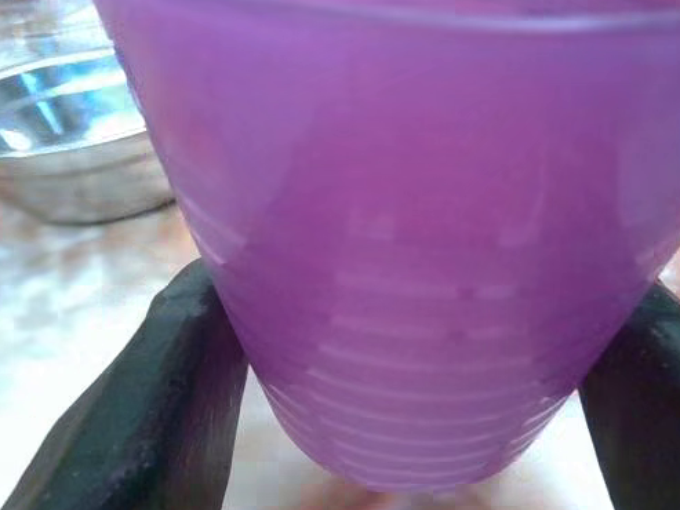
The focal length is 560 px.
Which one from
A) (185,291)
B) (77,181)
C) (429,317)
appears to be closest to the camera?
(429,317)

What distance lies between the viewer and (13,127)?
291 millimetres

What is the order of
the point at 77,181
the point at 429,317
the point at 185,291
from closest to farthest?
1. the point at 429,317
2. the point at 185,291
3. the point at 77,181

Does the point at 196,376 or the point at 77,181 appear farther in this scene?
the point at 77,181

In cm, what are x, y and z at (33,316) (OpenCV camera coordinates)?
(-11.1, 2.2, 21.0)

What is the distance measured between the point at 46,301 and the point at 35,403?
57 millimetres

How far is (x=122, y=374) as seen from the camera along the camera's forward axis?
0.06 meters

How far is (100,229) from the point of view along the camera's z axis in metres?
0.26

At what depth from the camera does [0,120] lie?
288 mm

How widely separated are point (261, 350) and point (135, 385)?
0.68 inches

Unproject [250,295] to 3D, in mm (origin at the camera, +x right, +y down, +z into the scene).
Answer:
(-10, 5, 64)

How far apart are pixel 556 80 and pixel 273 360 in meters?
0.05

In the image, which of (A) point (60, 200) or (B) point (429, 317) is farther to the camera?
(A) point (60, 200)

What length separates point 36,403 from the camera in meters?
0.17

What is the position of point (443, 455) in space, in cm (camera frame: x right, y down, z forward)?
(1.5, 2.9, 8.0)

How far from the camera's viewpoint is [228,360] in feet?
0.26

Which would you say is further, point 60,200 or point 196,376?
point 60,200

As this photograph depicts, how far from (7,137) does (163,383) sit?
0.893 ft

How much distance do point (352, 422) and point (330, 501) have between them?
0.07m

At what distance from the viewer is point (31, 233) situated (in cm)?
26.3

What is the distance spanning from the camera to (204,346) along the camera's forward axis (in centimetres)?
6.9

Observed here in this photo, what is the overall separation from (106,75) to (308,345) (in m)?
0.28

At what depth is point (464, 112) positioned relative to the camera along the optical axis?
0.04 m
